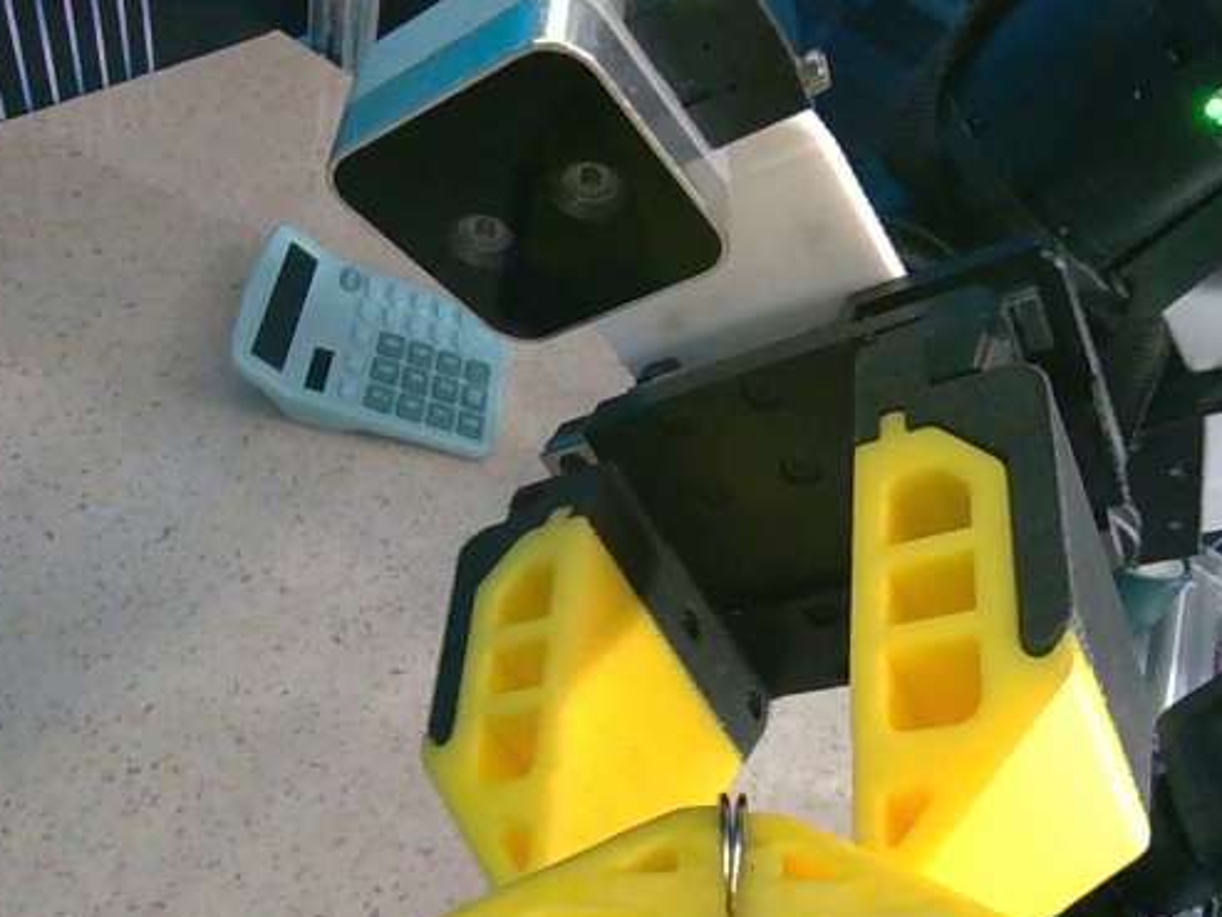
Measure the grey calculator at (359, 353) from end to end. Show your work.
Actual size ≈ 14.5 cm
Endpoints: (244, 300), (499, 417)
Size in the image = √((499 − 244)² + (417 − 300)²) = 281 px
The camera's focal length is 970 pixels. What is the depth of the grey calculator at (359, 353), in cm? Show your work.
Depth = focal length × actual size ÷ size in the image = 970 × 14.5 ÷ 281 = 50.1 cm
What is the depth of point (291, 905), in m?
0.377
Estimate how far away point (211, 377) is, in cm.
51.9
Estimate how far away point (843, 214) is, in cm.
14.5
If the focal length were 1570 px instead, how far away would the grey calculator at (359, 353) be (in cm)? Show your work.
Depth = focal length × actual size ÷ size in the image = 1570 × 14.5 ÷ 281 = 81.0 cm
